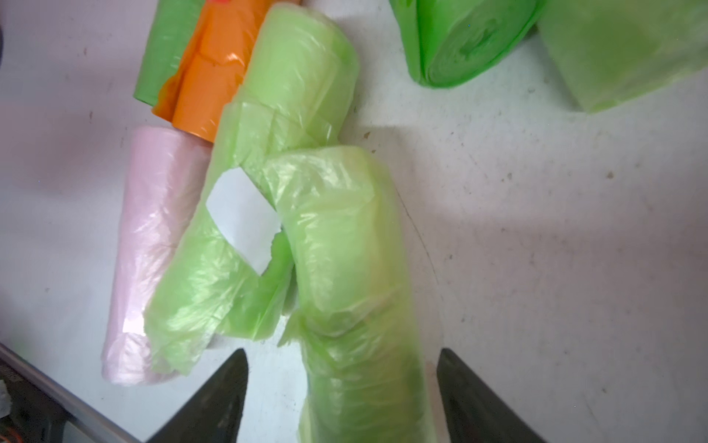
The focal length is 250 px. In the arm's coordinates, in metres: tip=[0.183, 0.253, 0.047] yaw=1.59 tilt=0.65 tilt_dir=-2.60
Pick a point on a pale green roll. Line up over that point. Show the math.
Pale green roll: at (623, 47)
Spot straight below the gripper: (343, 362)
Gap right in the image ≈ 0.087 m
Gap up in the image ≈ 0.096 m
Image right, in the arm's axes = (cos(yaw), sin(yaw)) = (cos(1.59), sin(1.59)) = (-0.019, 1.000)
Image up, in the arm's axes = (-sin(yaw), cos(yaw)) = (-1.000, -0.019)
Move = gap right · image right + gap up · image up = 0.087 · (-0.019, 1.000) + 0.096 · (-1.000, -0.019) = (-0.098, 0.085) m
Target = tip + move = (0.183, 0.253) + (-0.098, 0.085) = (0.085, 0.338) m
Distance to move = √((-0.098)² + 0.085²) = 0.130 m
Lined up already (within 0.02 m)? 0.130 ≥ 0.02, so no
